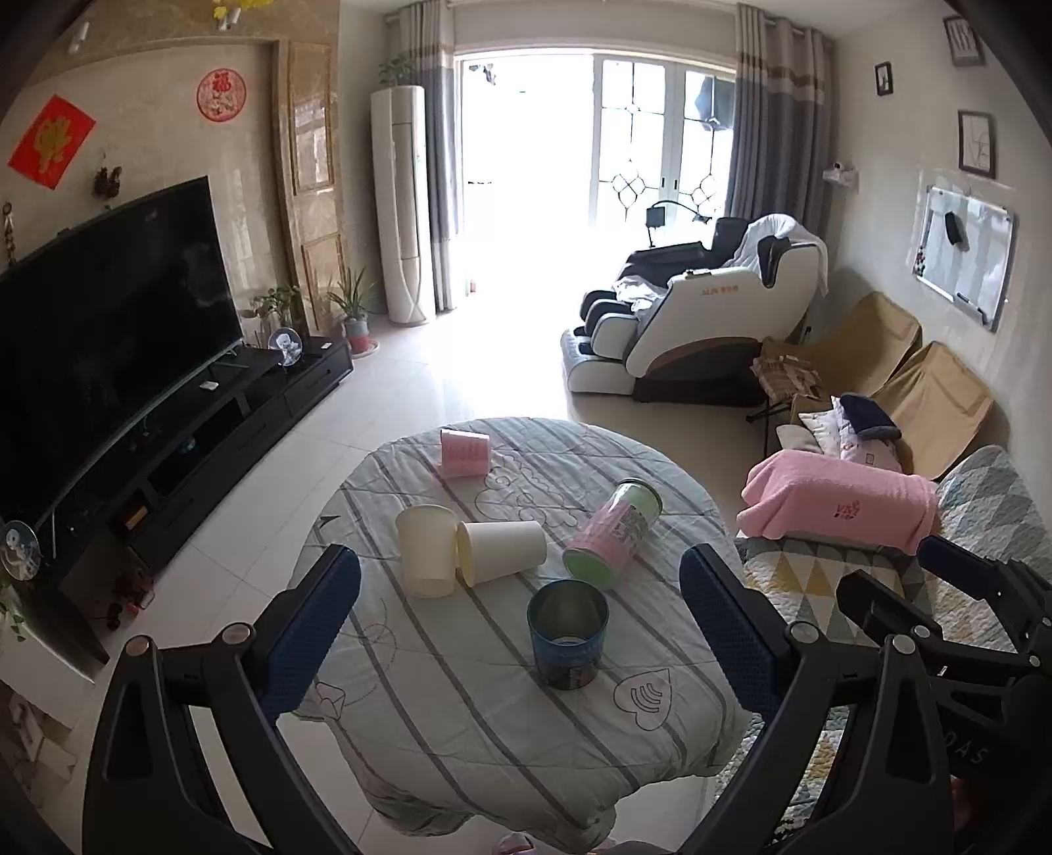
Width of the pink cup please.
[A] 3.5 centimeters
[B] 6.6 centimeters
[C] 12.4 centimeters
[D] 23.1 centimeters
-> B
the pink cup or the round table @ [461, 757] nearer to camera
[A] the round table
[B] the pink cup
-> A
